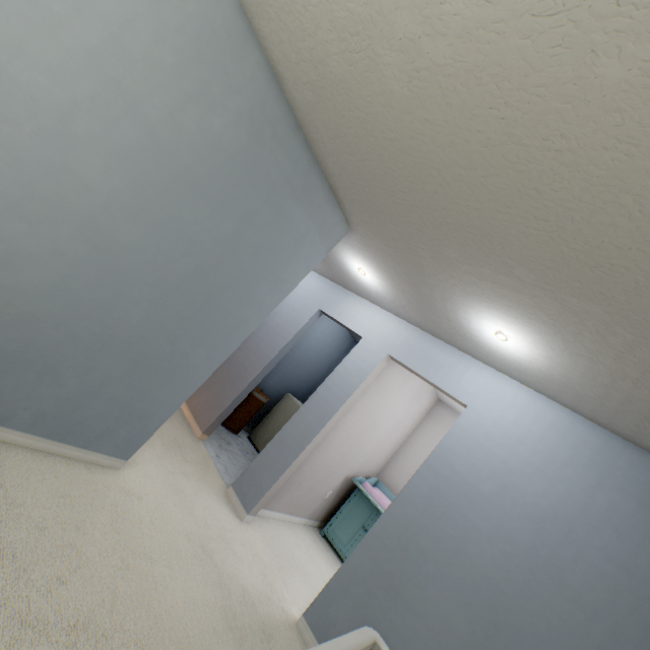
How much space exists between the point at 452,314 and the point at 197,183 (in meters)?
2.00

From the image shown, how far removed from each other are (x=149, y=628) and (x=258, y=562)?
4.14 feet

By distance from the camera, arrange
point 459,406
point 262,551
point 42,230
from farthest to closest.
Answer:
1. point 459,406
2. point 262,551
3. point 42,230

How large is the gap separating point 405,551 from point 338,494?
2124mm

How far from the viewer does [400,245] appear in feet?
7.56

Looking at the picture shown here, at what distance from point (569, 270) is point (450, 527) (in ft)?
6.27

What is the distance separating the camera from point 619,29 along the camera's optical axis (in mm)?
788

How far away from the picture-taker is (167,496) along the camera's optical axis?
2.48 m

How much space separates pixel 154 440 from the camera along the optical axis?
9.92ft

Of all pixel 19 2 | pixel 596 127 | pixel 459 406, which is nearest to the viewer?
pixel 596 127

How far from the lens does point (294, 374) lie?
5672mm

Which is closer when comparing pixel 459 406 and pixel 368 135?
pixel 368 135

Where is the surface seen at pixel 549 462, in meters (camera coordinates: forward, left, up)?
(2.28, -1.58, -0.97)

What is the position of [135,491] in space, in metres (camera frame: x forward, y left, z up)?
(2.27, 1.32, -1.16)

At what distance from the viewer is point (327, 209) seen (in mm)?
2465

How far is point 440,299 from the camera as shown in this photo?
2.50 m

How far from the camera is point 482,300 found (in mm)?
2098

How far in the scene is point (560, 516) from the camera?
2105 millimetres

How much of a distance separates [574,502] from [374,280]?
223cm

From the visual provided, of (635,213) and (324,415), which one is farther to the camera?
(324,415)

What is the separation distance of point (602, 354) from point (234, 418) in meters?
4.42

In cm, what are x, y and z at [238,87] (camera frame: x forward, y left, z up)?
(176, 47, 128)

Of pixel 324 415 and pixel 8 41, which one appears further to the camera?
pixel 324 415
